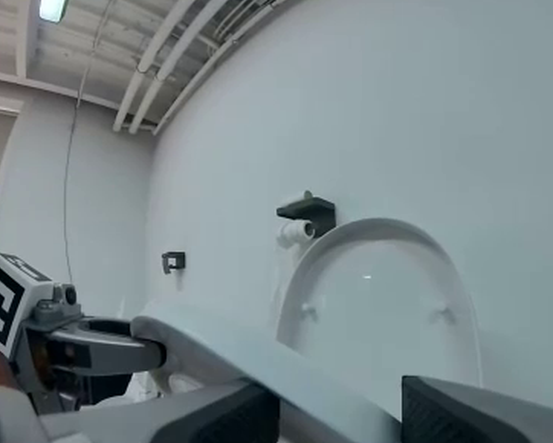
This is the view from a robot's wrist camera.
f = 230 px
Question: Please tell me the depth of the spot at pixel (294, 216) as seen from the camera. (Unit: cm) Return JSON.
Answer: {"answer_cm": 72.8}

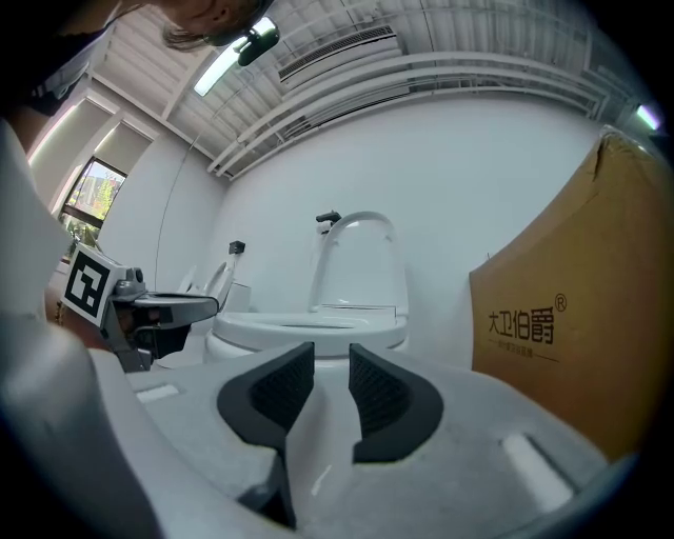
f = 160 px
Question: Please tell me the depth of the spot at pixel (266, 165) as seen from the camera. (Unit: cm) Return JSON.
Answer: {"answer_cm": 193.8}

